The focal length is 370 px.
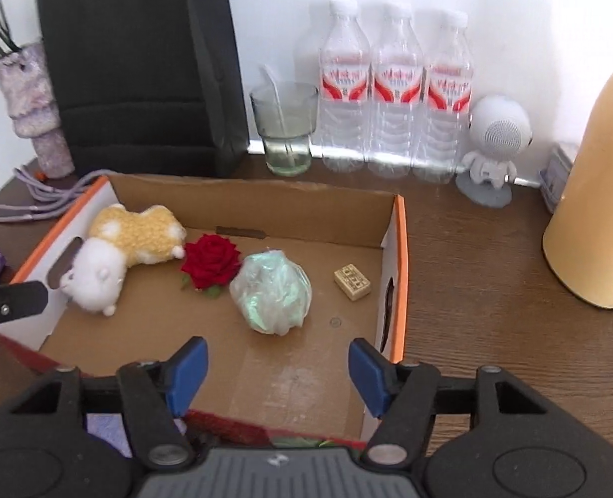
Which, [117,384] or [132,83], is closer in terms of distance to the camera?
[117,384]

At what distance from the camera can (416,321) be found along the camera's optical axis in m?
0.322

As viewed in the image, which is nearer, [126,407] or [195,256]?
[126,407]

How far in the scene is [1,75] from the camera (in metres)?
0.379

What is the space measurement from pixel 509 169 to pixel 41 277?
558mm

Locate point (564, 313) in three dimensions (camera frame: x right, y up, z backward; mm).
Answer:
(270, -65, -317)

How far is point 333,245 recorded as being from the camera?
1.278ft

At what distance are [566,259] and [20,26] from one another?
87.9 cm

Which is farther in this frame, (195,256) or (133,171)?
(133,171)

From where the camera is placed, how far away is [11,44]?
0.346 meters

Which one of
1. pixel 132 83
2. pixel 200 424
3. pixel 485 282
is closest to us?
pixel 200 424

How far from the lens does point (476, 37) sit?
37.0cm

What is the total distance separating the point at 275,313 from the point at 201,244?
0.117 meters

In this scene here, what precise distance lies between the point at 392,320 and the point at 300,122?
0.293 meters

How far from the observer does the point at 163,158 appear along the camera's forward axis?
0.454 meters

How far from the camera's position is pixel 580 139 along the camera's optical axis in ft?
1.366

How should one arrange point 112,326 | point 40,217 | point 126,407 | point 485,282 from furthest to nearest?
point 40,217 → point 485,282 → point 112,326 → point 126,407

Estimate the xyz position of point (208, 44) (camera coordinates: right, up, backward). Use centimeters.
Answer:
(-10.6, 23.2, -36.6)

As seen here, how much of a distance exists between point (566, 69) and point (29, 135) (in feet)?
2.593

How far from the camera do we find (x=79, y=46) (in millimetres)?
360

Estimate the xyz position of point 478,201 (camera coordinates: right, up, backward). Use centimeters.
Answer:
(22.3, 6.1, -44.5)

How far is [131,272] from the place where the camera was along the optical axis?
36.4 centimetres

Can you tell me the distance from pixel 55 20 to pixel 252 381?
496 mm
